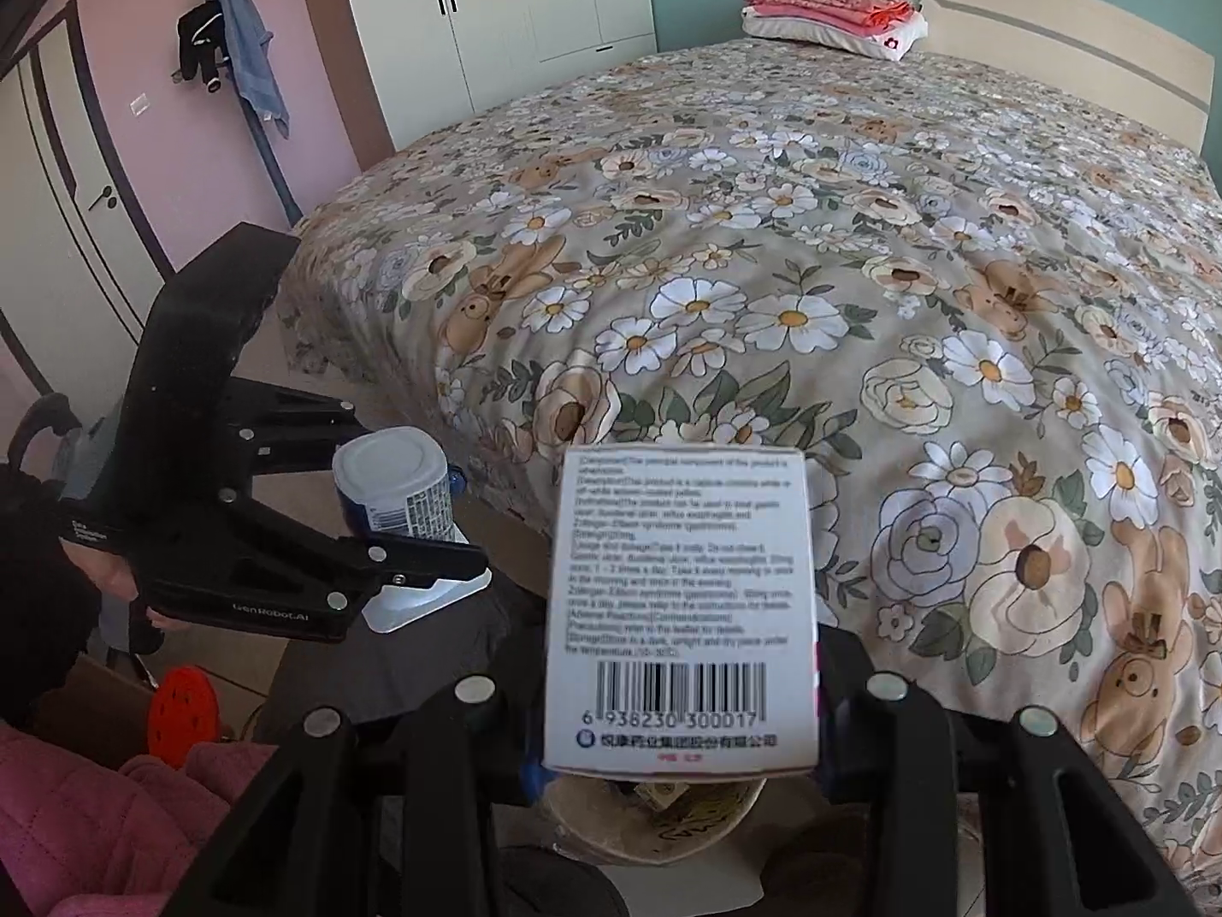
Q1. Let me know whether the white medicine box near <679, 612> exceeds 2 centimetres in width. Yes or no?
A1. yes

Q2. What's the distance to the round beige bin near <658, 823> from the camera position? Give it in centimetres. Just the number.
A2. 52.0

Q3. Distance between the white medicine box near <679, 612> and the floral cover near <899, 313> please
Give it in centimetres. Just the number.
A3. 37.4

Q4. What distance separates the white medicine box near <679, 612> from the camera? Give it in centimetres. Just the number.
A4. 7.8

